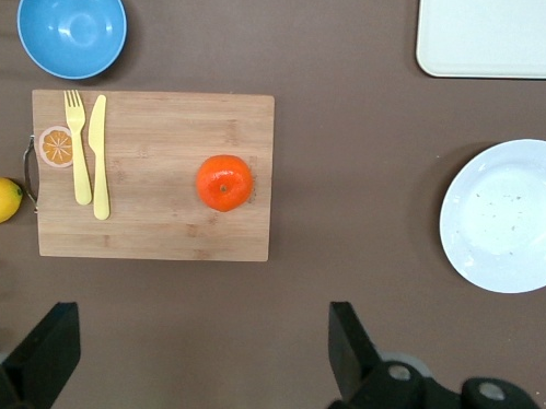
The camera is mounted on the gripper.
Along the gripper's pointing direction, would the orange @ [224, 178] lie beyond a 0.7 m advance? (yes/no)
no
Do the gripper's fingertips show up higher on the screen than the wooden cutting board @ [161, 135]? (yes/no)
No.
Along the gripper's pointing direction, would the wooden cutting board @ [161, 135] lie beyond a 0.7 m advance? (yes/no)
no
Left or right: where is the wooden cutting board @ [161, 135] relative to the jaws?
The side of the gripper that the wooden cutting board @ [161, 135] is on is the left.
